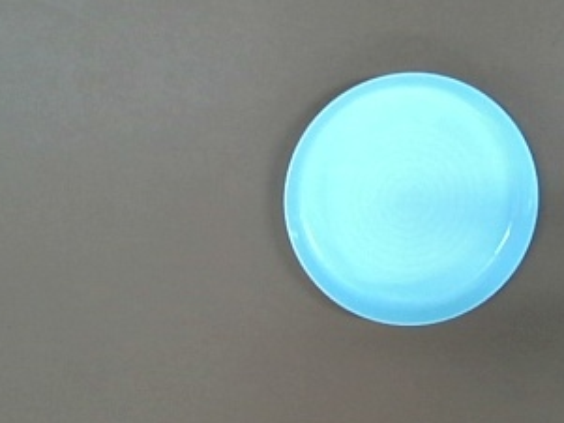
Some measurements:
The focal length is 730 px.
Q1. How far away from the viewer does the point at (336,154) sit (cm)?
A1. 53.6

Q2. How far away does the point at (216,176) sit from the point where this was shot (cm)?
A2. 54.7

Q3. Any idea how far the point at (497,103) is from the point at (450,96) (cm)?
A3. 3.9

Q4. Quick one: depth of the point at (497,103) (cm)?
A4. 53.1

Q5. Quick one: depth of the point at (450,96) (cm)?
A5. 52.3

